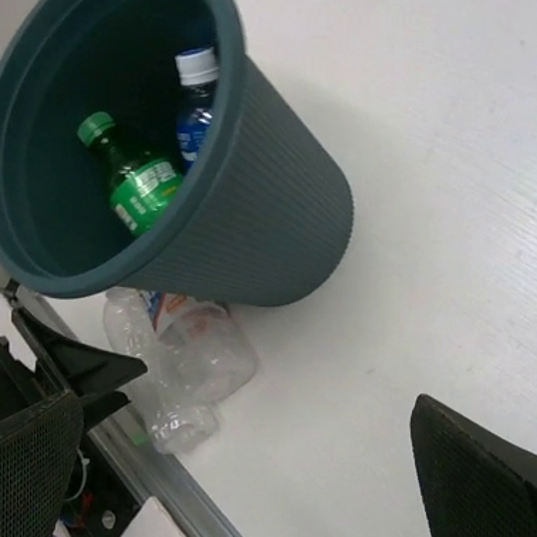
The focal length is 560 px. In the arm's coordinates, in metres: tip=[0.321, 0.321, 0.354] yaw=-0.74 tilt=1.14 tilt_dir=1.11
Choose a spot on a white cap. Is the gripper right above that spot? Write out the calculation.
White cap: at (196, 63)
Spot straight below the gripper: (482, 427)
Offset right in the picture ≈ -0.154 m
Offset up in the picture ≈ 0.263 m
Picture right, in the arm's axes = (cos(yaw), sin(yaw)) = (cos(-0.74), sin(-0.74)) = (0.738, -0.674)
Picture up, in the arm's axes = (-sin(yaw), cos(yaw)) = (0.674, 0.738)
Move = offset right × picture right + offset up × picture up = -0.154 × (0.738, -0.674) + 0.263 × (0.674, 0.738) = (0.064, 0.298) m
Goal = tip + move = (0.321, 0.321) + (0.064, 0.298) = (0.385, 0.619) m
Distance to move = √(0.064² + 0.298²) = 0.305 m
Lined up (within 0.02 m)? 0.305 ≥ 0.02, so no
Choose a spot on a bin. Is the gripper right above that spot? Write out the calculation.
Bin: at (256, 226)
Spot straight below the gripper: (482, 427)
Offset right in the picture ≈ -0.108 m
Offset up in the picture ≈ 0.130 m
Picture right, in the arm's axes = (cos(yaw), sin(yaw)) = (cos(-0.74), sin(-0.74)) = (0.738, -0.674)
Picture up, in the arm's axes = (-sin(yaw), cos(yaw)) = (0.674, 0.738)
Move = offset right × picture right + offset up × picture up = -0.108 × (0.738, -0.674) + 0.130 × (0.674, 0.738) = (0.008, 0.169) m
Goal = tip + move = (0.321, 0.321) + (0.008, 0.169) = (0.329, 0.490) m
Distance to move = √(0.008² + 0.169²) = 0.169 m
Lined up (within 0.02 m)? 0.169 ≥ 0.02, so no
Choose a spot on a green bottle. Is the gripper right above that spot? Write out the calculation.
Green bottle: at (142, 183)
Spot straight below the gripper: (482, 427)
Offset right in the picture ≈ -0.208 m
Offset up in the picture ≈ 0.183 m
Picture right, in the arm's axes = (cos(yaw), sin(yaw)) = (cos(-0.74), sin(-0.74)) = (0.738, -0.674)
Picture up, in the arm's axes = (-sin(yaw), cos(yaw)) = (0.674, 0.738)
Move = offset right × picture right + offset up × picture up = -0.208 × (0.738, -0.674) + 0.183 × (0.674, 0.738) = (-0.030, 0.275) m
Goal = tip + move = (0.321, 0.321) + (-0.030, 0.275) = (0.291, 0.596) m
Distance to move = √((-0.030)² + 0.275²) = 0.277 m
Lined up (within 0.02 m)? 0.277 ≥ 0.02, so no
